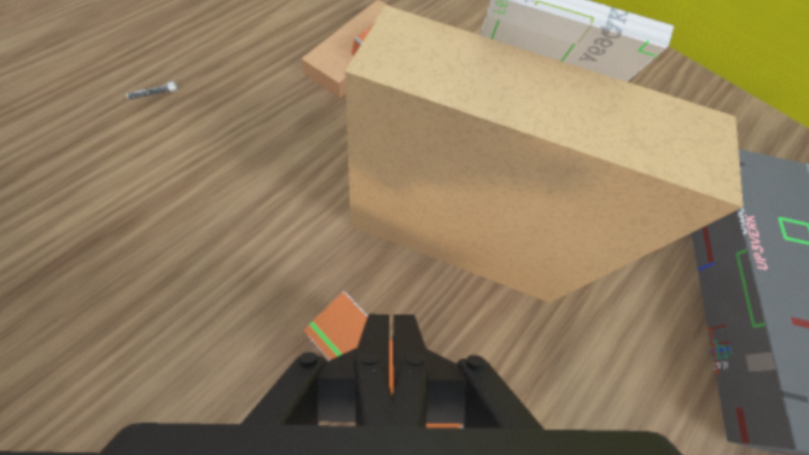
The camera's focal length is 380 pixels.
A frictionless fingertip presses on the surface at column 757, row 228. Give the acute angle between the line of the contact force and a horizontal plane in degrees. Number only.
90

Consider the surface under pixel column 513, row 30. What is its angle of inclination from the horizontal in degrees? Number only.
73

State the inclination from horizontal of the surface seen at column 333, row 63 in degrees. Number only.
0

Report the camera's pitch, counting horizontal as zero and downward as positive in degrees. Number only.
66

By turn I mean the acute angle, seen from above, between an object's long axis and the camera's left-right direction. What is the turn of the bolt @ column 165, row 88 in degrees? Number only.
22

